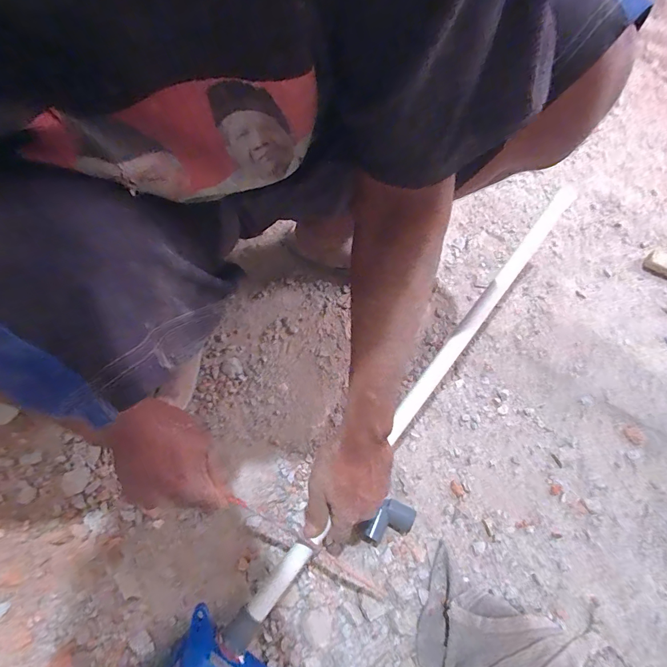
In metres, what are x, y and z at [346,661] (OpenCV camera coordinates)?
(0.015, 0.384, 0.452)

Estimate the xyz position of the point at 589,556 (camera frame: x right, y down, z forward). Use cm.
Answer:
(33.8, 29.4, 51.0)

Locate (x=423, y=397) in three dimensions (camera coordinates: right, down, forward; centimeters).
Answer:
(11.2, 8.0, 48.2)

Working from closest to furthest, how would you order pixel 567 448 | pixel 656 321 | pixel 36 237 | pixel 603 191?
pixel 36 237 → pixel 567 448 → pixel 656 321 → pixel 603 191

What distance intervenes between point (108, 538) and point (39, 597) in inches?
3.39

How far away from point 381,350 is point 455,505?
318 mm

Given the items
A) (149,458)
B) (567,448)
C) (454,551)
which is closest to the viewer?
(149,458)

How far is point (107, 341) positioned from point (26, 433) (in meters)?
0.497

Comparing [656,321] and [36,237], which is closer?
[36,237]

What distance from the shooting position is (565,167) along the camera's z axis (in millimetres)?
806

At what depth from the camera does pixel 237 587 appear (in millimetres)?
459

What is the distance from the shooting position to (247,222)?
465mm

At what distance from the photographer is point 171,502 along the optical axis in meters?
0.342

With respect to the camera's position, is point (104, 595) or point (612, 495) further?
point (612, 495)

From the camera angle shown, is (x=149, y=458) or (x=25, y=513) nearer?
(x=149, y=458)

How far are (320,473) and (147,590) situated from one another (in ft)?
0.859

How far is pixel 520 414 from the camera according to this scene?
0.593 meters

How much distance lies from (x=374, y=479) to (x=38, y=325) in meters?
0.336

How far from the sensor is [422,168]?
0.255 metres

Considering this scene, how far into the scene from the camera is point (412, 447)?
56.3 cm

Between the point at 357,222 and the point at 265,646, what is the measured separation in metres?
0.482

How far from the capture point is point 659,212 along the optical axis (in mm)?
763

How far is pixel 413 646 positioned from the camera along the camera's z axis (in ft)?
1.495
